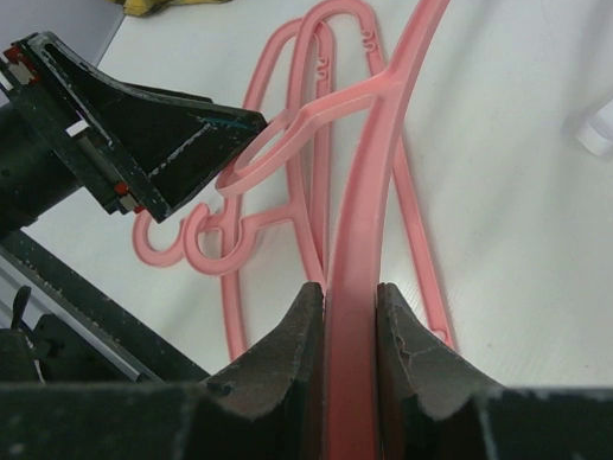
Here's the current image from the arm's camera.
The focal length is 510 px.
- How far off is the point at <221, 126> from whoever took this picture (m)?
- Roughly 0.290 m.
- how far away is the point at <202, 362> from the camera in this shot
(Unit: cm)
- Somewhere near 49.7 cm.
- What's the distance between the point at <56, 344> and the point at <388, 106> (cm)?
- About 50.2 cm apart.
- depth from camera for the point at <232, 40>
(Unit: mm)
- The point at <232, 40> sits about 572 mm away.
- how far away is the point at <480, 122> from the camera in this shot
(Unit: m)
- 0.427 m.
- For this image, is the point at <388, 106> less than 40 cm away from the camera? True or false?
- true
